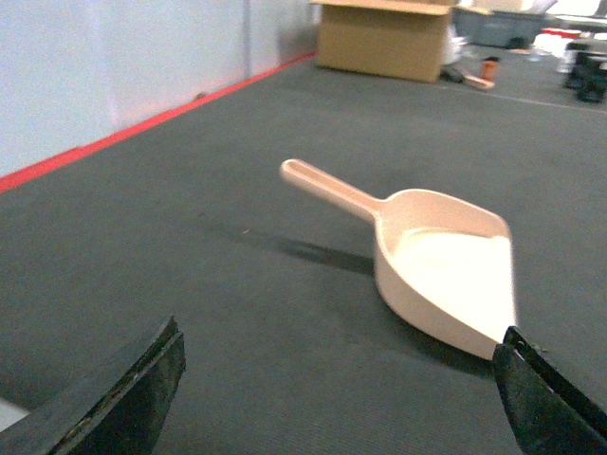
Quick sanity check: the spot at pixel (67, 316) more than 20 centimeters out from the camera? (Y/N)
Y

